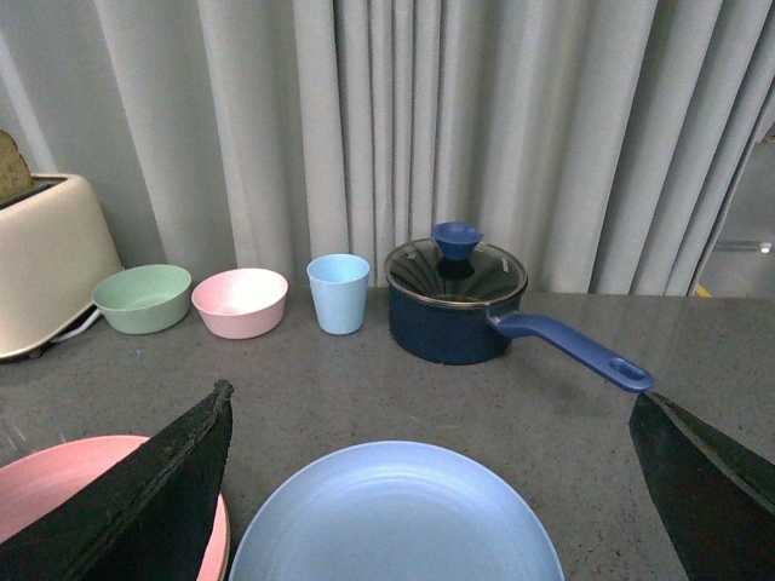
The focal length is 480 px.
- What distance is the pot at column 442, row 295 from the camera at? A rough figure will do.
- Roughly 0.54 m.
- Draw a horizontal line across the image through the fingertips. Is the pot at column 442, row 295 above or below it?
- In the image, the pot at column 442, row 295 is above the fingertips.
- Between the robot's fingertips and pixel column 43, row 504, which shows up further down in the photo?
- Pixel column 43, row 504 is further down in the photo.
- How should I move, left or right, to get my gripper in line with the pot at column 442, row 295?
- Right, I think.
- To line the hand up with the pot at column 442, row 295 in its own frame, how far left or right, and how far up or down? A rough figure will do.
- Shift 0.05 m to the right and 0.20 m down.
